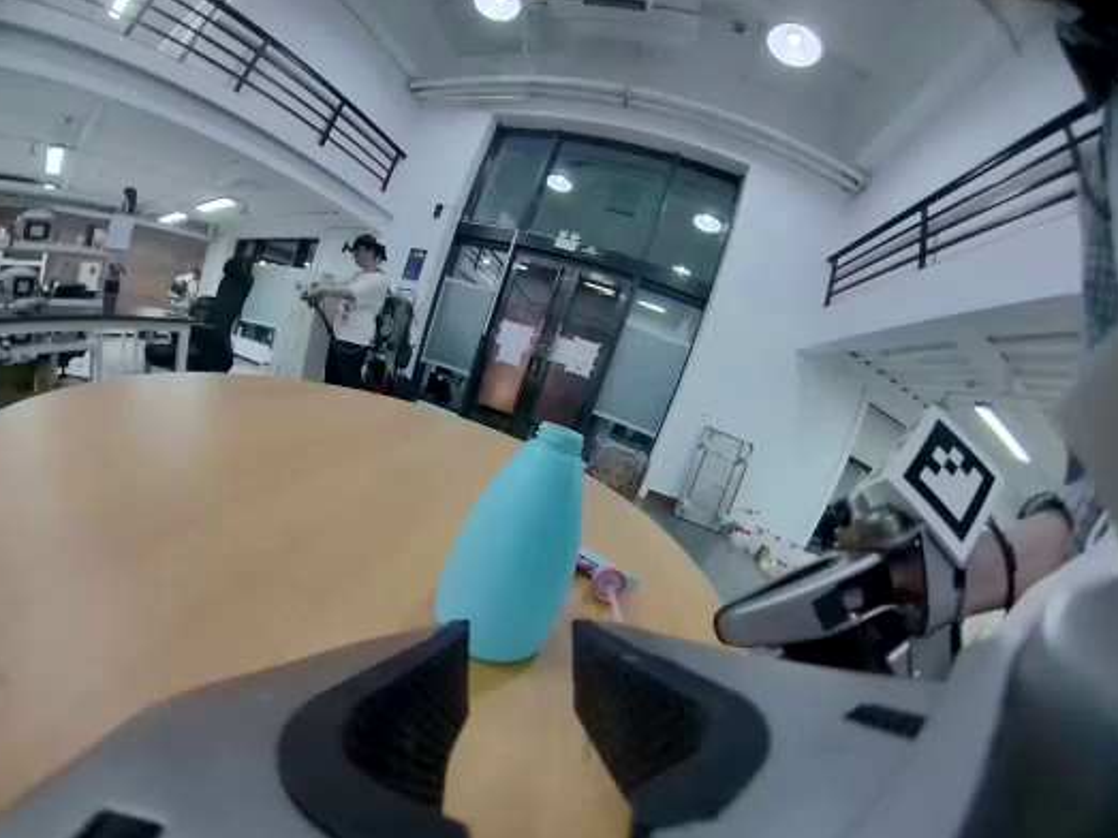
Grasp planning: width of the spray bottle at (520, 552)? 0.08 m.
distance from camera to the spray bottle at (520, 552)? 0.20 m.
